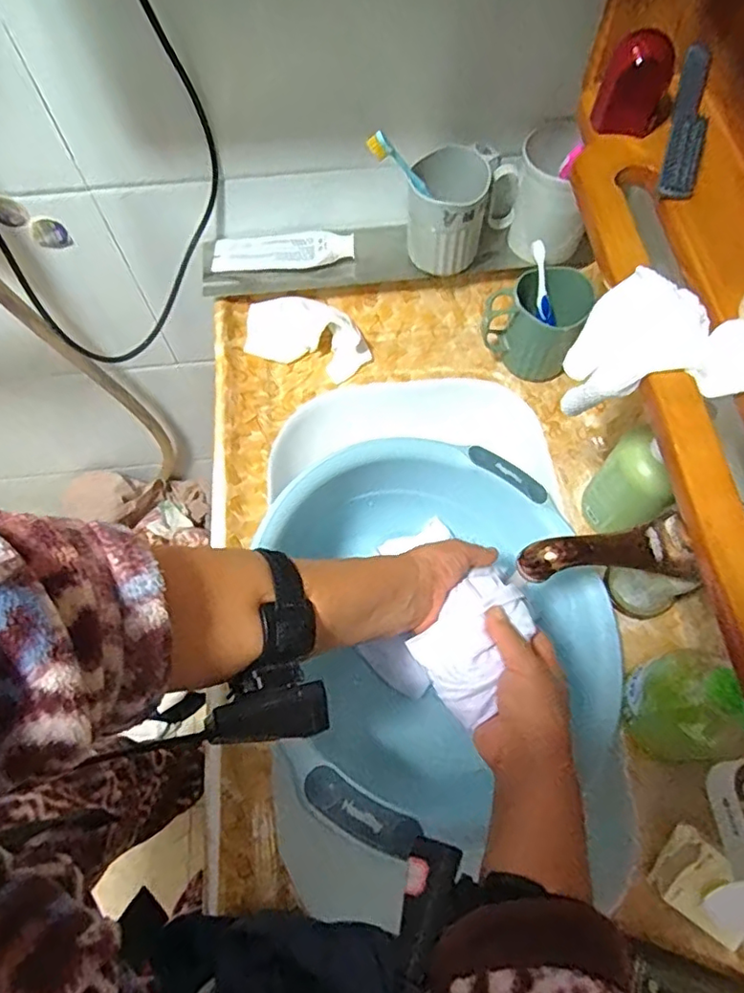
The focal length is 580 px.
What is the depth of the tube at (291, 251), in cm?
69.1
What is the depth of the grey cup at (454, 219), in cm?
63.7
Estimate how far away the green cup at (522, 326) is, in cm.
66.1
